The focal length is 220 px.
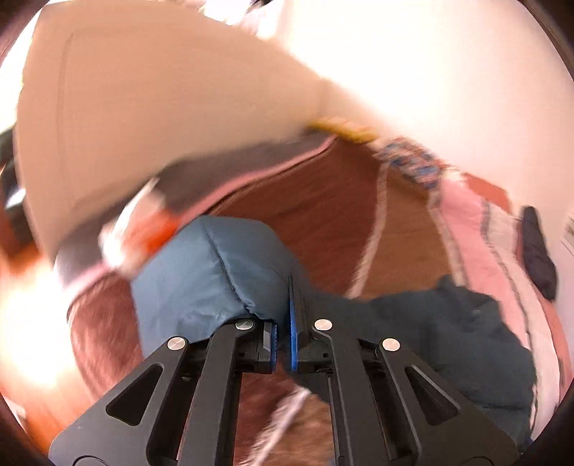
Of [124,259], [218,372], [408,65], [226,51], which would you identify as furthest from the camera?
[408,65]

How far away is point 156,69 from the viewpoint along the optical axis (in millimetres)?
416

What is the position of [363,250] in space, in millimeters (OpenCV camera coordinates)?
(194, 45, 523)

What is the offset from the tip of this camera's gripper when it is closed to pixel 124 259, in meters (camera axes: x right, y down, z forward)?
(-0.287, 0.014, 0.187)

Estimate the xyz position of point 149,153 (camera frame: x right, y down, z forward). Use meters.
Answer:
(-0.401, -0.233, 0.537)

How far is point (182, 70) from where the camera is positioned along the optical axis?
0.492 meters

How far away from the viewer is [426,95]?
3.796 feet

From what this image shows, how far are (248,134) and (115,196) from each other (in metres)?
0.643

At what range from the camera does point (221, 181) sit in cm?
55.0

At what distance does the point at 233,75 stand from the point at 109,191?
610 mm

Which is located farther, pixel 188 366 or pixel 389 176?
pixel 389 176

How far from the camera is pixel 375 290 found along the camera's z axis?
0.415 meters

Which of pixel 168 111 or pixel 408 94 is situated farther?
pixel 408 94

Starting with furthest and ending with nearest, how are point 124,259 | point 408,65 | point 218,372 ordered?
1. point 408,65
2. point 124,259
3. point 218,372

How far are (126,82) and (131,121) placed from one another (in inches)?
4.59

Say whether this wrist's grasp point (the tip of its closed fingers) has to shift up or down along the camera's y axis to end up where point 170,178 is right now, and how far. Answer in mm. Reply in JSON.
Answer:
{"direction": "up", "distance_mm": 179}

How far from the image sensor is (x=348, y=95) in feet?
4.702

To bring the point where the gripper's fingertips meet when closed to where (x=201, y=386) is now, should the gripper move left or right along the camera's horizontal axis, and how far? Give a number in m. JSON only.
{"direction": "left", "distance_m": 0.024}

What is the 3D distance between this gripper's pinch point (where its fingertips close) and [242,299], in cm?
4.4

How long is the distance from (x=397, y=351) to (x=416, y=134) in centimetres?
176.6

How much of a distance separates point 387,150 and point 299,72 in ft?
2.325

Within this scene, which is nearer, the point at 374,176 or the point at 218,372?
the point at 218,372

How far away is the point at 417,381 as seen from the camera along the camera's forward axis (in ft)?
0.168

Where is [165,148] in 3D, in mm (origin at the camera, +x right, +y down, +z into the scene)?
(-372, -260, 580)

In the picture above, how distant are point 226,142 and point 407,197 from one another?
0.903 meters

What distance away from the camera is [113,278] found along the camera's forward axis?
291 millimetres

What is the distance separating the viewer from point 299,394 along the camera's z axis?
233 millimetres
